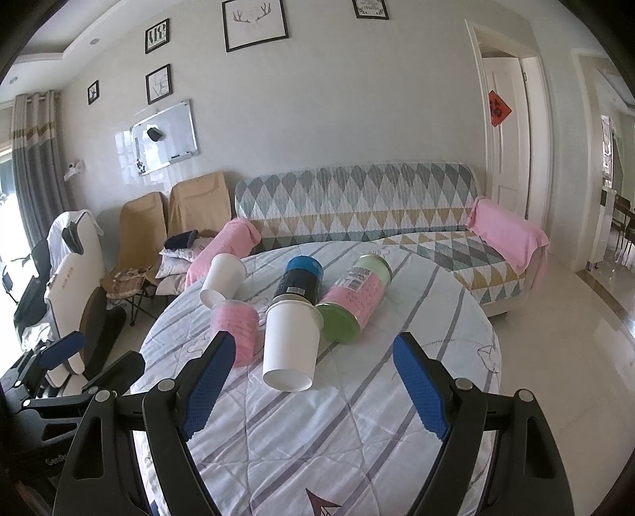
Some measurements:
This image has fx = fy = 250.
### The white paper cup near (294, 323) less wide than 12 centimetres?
Yes

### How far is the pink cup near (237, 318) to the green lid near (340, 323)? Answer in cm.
12.6

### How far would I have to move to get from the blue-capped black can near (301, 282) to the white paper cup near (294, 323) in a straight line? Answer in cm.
8.7

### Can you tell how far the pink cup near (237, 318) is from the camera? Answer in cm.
28.9

